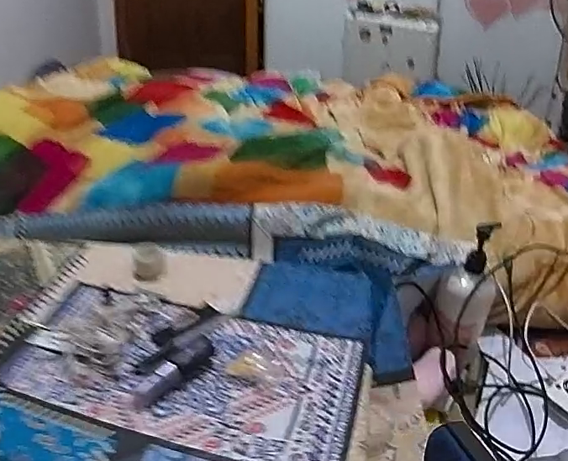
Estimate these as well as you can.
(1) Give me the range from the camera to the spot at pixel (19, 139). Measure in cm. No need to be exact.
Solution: Approx. 81 centimetres
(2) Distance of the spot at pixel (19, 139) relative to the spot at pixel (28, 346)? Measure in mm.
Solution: Approx. 506 millimetres
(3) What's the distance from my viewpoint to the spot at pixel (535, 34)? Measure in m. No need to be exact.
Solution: Approx. 2.01 metres
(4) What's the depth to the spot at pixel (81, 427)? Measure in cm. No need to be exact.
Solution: Approx. 37 centimetres
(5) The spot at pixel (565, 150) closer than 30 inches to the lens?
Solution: No
